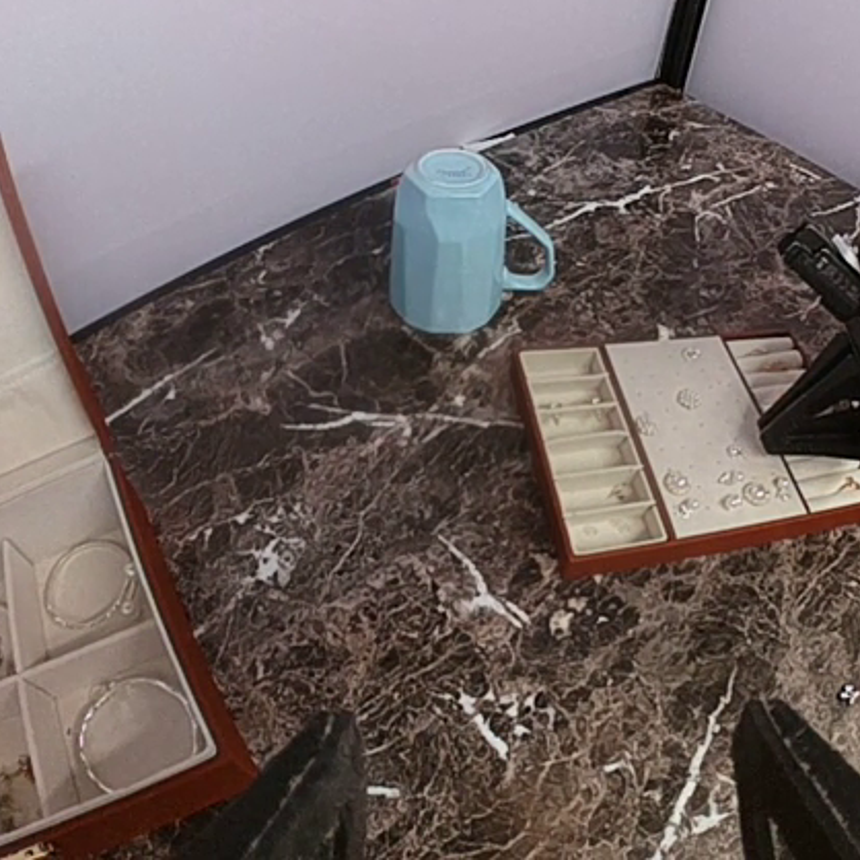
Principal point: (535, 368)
[request] Could you work out the 3D offset from the gripper's fingertips to the light-blue mug? Three numbers please, in cm, along the camera axes: x right, y down, z forward.
[reply] (-5.8, -11.4, 36.5)
